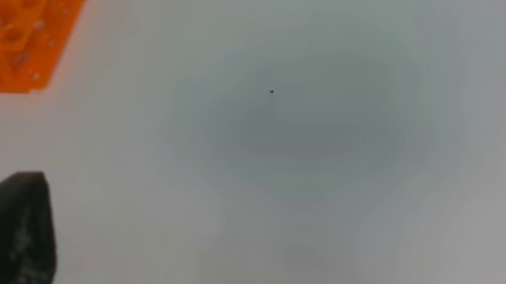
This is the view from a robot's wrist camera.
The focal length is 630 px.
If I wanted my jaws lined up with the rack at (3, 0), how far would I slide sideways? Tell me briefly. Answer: I'd say 8.1 in left.
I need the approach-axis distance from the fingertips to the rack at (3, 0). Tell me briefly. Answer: About 14.2 in.
